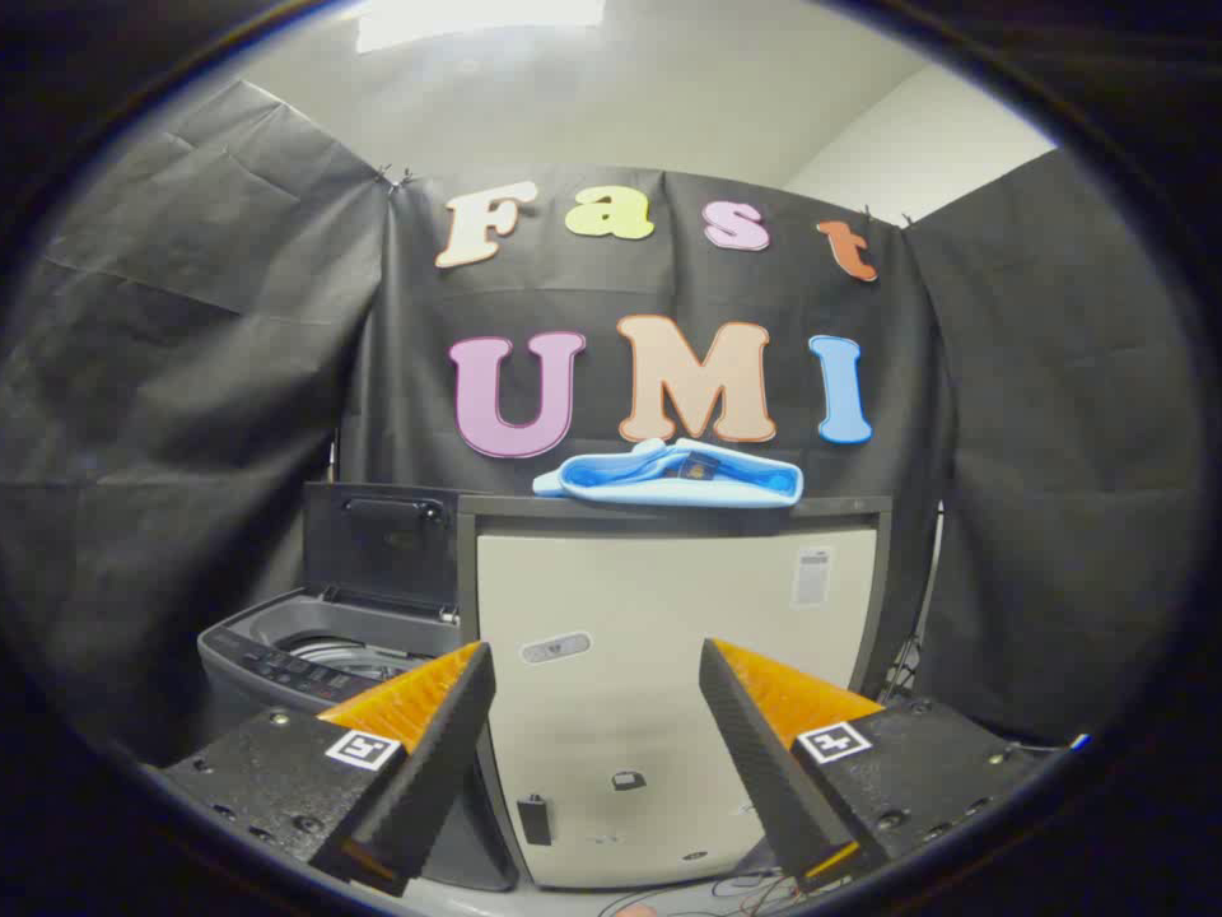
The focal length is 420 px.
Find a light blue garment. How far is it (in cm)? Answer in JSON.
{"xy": [672, 475], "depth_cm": 32.7}
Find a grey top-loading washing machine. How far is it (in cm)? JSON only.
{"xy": [316, 656], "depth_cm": 50.9}
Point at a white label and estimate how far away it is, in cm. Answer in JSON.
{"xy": [812, 575], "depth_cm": 33.2}
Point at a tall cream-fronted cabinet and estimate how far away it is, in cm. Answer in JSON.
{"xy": [672, 662], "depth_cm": 32.0}
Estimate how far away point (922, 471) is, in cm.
91.6
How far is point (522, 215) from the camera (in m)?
0.856
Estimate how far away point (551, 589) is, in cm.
31.5
